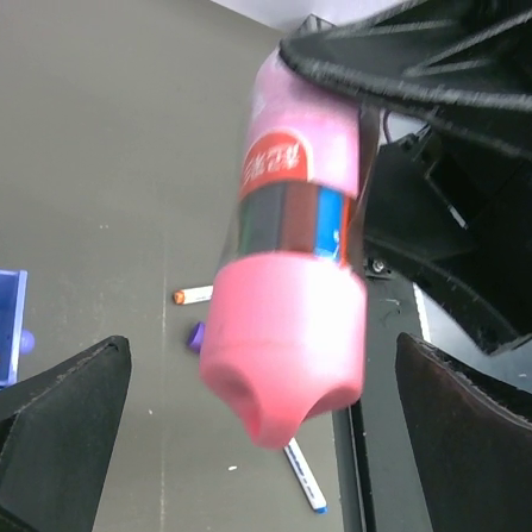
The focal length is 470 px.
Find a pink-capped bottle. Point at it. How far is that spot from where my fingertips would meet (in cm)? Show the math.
Where the fingertips would meet: at (260, 346), depth ~ 14.9 cm
Pink-capped bottle: at (283, 336), depth ~ 10.5 cm
Ahead = object depth - fingertip depth = 10.5 - 14.9 = -4.4 cm
Right of the fingertips ~ 0.5 cm
Down from the fingertips ~ -0.8 cm
Total distance = sqrt(ahead**2 + right**2 + down**2) = sqrt((-4.4)**2 + 0.5**2 + (-0.8)**2) = 4.5 cm
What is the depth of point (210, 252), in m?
0.471
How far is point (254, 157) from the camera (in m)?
0.137
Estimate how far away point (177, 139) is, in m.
0.497
